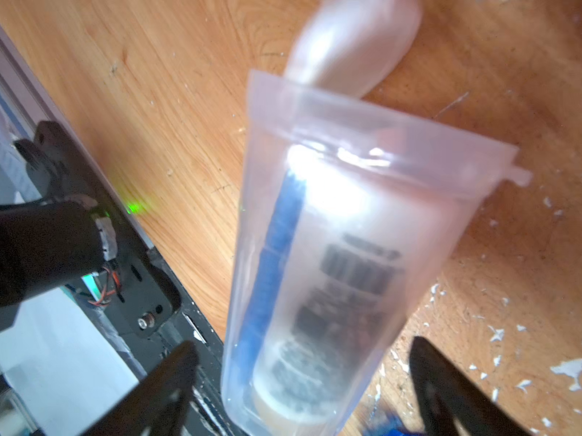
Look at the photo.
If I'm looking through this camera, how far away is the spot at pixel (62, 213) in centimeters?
Around 19.6 cm

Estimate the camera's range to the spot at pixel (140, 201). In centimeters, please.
Around 20.7 cm

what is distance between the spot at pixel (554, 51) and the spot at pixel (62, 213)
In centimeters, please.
Around 30.2 cm

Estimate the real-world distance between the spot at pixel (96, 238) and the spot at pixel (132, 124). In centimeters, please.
Around 9.0 cm

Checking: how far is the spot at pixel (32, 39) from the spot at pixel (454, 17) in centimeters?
Around 31.6 cm

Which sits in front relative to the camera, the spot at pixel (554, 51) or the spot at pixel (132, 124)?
The spot at pixel (554, 51)

